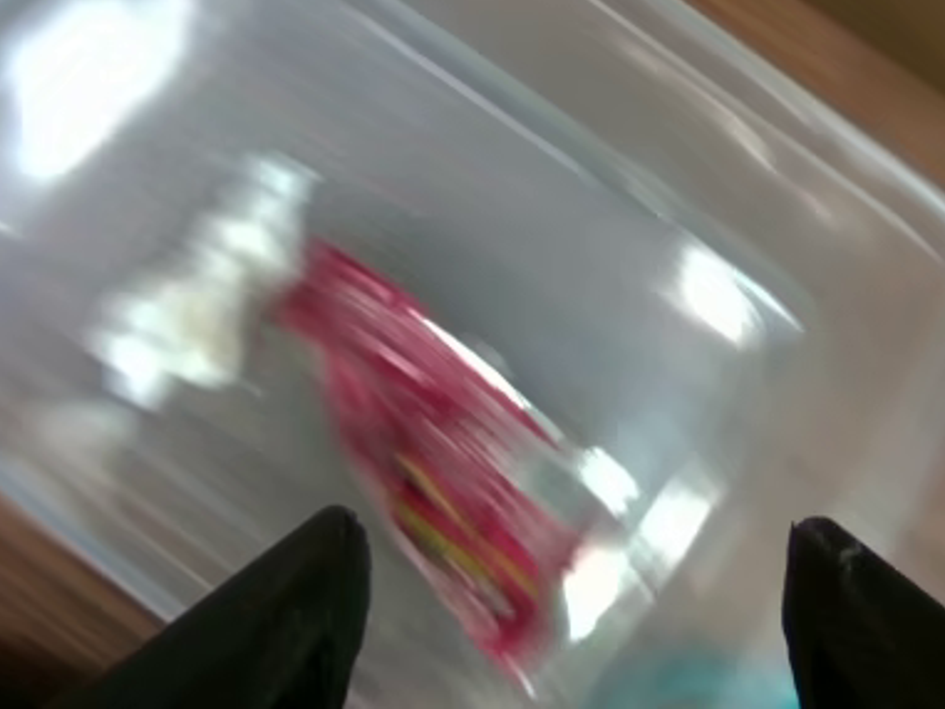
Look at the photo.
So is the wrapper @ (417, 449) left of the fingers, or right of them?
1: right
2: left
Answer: 2
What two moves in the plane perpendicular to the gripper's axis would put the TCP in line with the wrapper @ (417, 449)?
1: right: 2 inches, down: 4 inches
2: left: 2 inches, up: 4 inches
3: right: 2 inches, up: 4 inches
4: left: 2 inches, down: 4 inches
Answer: 4
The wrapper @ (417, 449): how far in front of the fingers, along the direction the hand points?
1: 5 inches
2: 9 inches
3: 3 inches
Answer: 1
